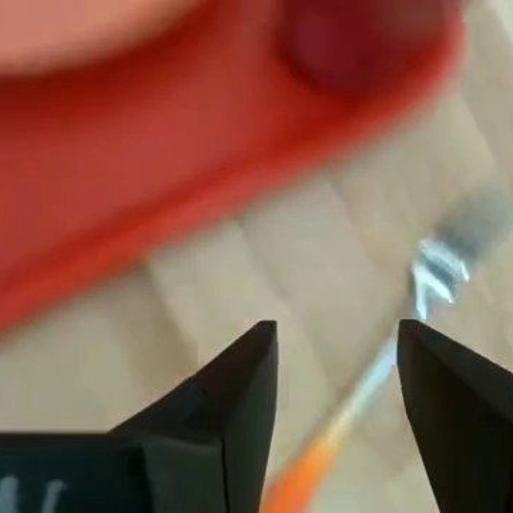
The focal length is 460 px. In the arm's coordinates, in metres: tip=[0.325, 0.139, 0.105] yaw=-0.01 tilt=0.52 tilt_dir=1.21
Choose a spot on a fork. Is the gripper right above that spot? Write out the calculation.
Fork: pixel (441, 262)
Going straight down, the gripper lands at: (272, 327)
Error right in the picture ~ 0.085 m
Error up in the picture ~ 0.031 m
Picture right, in the arm's axes = (cos(yaw), sin(yaw)) = (cos(-0.01), sin(-0.01)) = (1.000, -0.010)
Picture up, in the arm's axes = (-sin(yaw), cos(yaw)) = (0.010, 1.000)
Move = error right * picture right + error up * picture up = 0.085 * (1.000, -0.010) + 0.031 * (0.010, 1.000) = (0.085, 0.030) m
Goal = tip + move = (0.325, 0.139) + (0.085, 0.030) = (0.410, 0.169) m
Length of the move = sqrt(0.085**2 + 0.030**2) = 0.090 m
Lined up (within 0.02 m)? 0.090 >= 0.02, so no
